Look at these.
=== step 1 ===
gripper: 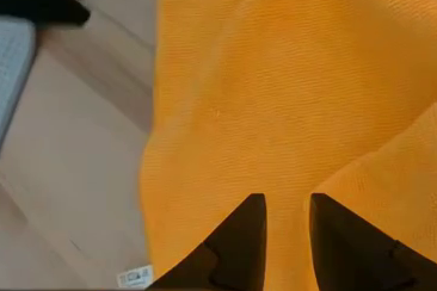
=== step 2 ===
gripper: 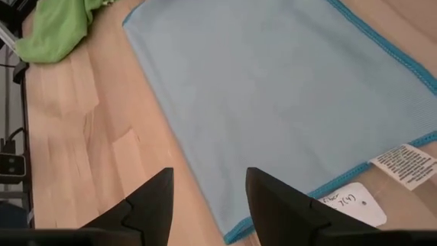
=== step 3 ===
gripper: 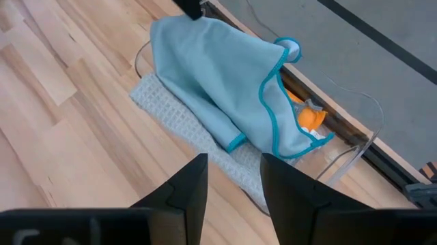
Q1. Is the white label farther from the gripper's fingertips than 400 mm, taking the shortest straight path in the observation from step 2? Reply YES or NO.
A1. NO.

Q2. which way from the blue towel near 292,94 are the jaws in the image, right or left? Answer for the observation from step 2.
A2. Left.

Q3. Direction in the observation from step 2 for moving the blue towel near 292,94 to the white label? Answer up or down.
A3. Down.

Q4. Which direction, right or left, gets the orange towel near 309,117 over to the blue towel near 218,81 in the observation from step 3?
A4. Left.

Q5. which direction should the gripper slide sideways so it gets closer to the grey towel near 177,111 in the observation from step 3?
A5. Left.

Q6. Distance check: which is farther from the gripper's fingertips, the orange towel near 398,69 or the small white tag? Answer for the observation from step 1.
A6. The small white tag.

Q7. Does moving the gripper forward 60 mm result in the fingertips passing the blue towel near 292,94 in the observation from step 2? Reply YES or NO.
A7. NO.

